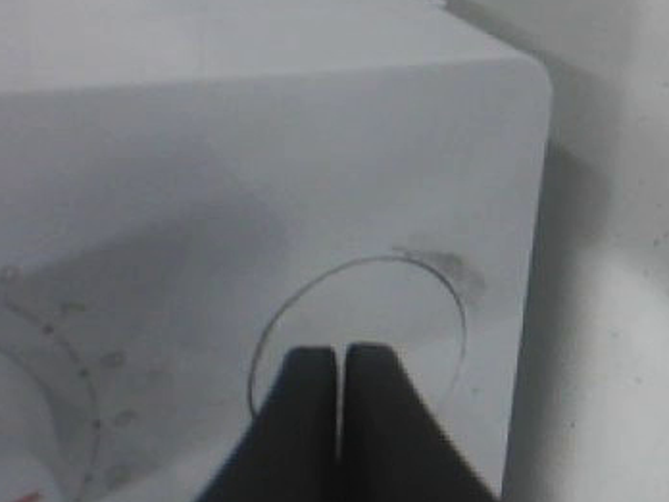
**Is the camera more than 8 centimetres away from the round button @ <370, 310>? Reply YES or NO.**
YES

**What's the z-distance of the point at <129, 164> from the camera, in cm?**
11.7 centimetres

**So which is further, the point at <112, 429> or the point at <489, 439>?**
the point at <489, 439>

**What's the distance to the point at <223, 245> from the camera position, in cm?**
12.7 centimetres

